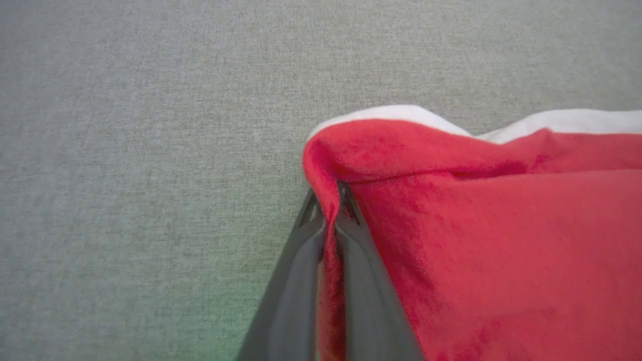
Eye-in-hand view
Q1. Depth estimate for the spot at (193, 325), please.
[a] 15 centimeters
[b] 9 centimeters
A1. b

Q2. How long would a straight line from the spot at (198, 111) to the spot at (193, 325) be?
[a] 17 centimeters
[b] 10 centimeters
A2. b

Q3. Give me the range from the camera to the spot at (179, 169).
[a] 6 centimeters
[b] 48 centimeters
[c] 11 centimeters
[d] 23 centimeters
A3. c

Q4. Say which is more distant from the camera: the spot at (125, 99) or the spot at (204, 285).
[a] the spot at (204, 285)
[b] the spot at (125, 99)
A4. b

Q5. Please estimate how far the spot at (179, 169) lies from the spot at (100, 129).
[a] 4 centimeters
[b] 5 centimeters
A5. b

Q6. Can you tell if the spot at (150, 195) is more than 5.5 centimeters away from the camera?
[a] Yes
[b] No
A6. a

